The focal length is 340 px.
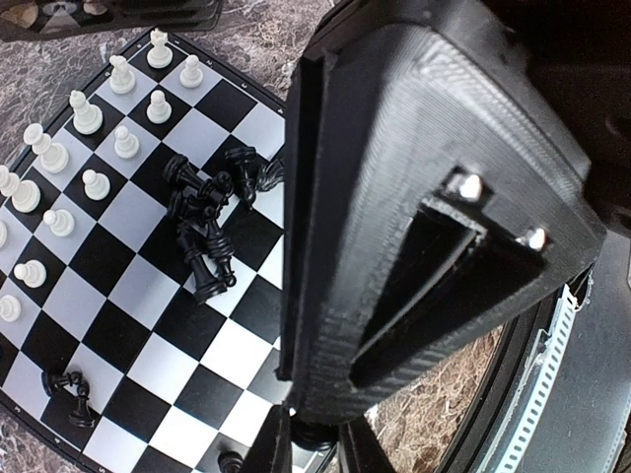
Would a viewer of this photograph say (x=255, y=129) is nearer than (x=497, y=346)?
Yes

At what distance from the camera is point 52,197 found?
164 mm

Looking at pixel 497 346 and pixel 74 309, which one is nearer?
pixel 74 309

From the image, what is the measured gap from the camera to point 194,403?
0.173 meters

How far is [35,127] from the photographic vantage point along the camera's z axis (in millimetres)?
133

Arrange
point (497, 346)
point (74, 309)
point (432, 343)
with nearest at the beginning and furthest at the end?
point (432, 343) < point (74, 309) < point (497, 346)

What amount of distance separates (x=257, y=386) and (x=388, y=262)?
163mm

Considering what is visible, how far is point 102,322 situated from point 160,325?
0.035 m

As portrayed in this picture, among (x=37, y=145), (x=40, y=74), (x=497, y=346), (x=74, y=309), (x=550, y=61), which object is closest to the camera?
(x=550, y=61)

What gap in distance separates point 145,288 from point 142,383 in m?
0.056

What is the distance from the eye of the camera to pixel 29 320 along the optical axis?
0.486 ft

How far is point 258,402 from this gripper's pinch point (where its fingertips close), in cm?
10.7

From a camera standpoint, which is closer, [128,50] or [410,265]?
[410,265]

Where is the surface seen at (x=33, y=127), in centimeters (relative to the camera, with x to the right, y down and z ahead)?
(-14.5, -5.8, 13.2)

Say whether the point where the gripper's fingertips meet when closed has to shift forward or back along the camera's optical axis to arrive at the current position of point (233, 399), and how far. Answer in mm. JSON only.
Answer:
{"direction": "forward", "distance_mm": 88}

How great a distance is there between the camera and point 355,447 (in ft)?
0.217

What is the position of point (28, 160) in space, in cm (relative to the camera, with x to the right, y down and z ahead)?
(-17.8, -5.0, 16.1)

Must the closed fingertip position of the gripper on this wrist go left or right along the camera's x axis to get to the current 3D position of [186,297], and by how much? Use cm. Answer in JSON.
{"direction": "left", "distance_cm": 7.1}

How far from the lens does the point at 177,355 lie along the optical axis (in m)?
0.175

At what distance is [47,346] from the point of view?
0.492 feet

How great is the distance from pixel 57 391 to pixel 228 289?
0.126 metres

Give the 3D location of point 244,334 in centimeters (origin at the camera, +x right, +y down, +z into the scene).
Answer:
(-3.7, 5.6, 19.0)

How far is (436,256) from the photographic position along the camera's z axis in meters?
0.074

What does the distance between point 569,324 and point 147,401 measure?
1.424 ft

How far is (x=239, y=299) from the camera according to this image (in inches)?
7.56

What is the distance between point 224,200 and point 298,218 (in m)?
0.122

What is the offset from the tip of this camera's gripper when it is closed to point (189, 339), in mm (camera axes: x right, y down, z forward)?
(-69, 4, 87)
